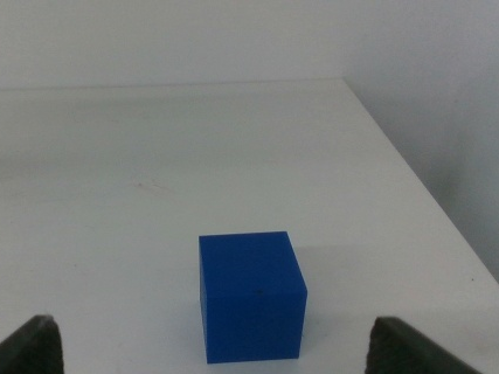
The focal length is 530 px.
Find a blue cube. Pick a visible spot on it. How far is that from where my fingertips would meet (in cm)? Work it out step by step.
Where the fingertips would meet: at (217, 350), depth: about 11.9 cm
Blue cube: at (250, 297), depth: about 26.1 cm
Ahead = object depth - fingertip depth = 26.1 - 11.9 = 14.2 cm
Right of the fingertips: about 2.4 cm
Down from the fingertips: about 1.2 cm
Straight-line distance = sqrt(ahead^2 + right^2 + down^2) = sqrt(14.2^2 + 2.4^2 + 1.2^2) = 14.5 cm
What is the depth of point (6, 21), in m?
0.59
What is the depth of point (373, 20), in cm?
60.3
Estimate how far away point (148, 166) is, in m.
0.47
